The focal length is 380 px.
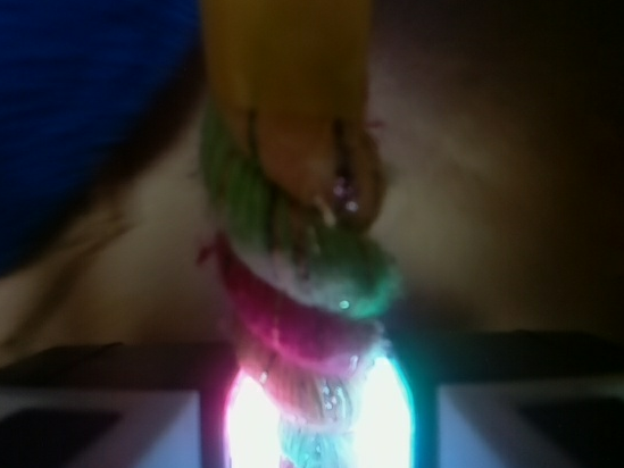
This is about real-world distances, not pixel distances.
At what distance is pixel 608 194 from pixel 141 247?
0.124 meters

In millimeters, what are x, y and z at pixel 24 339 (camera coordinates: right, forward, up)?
(-80, 97, -29)

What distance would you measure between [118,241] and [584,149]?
125 mm

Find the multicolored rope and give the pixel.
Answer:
[310,319]

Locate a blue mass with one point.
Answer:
[60,105]

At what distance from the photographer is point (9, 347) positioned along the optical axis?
0.097 m

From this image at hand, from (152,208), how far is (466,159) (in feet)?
0.278

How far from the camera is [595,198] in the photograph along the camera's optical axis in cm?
9.5

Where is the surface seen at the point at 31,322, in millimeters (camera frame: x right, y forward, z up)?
(-78, 97, -24)

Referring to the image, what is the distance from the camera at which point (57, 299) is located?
0.098 m

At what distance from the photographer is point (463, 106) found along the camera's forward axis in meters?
0.097

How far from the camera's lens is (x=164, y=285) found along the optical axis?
0.333 ft

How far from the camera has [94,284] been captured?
0.099 m

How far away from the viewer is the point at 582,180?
3.73 inches

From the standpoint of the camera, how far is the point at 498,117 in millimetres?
96
